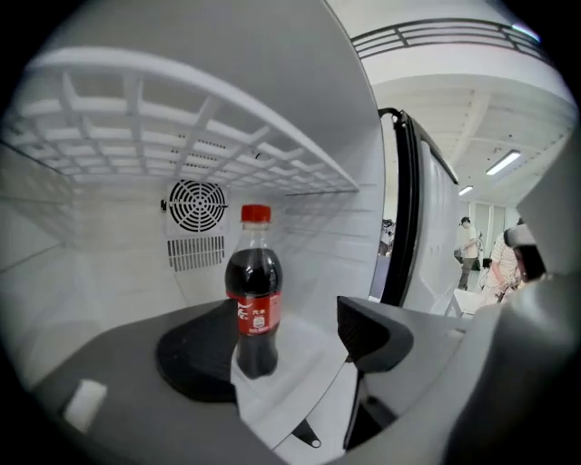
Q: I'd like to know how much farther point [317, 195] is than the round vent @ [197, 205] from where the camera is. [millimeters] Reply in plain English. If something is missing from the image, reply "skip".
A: The difference in camera distance, point [317, 195] minus the round vent @ [197, 205], is 79 millimeters.
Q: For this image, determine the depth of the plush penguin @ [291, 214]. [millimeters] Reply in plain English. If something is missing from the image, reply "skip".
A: skip
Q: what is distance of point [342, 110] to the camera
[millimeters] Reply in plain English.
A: The distance from the camera to point [342, 110] is 150 millimeters.
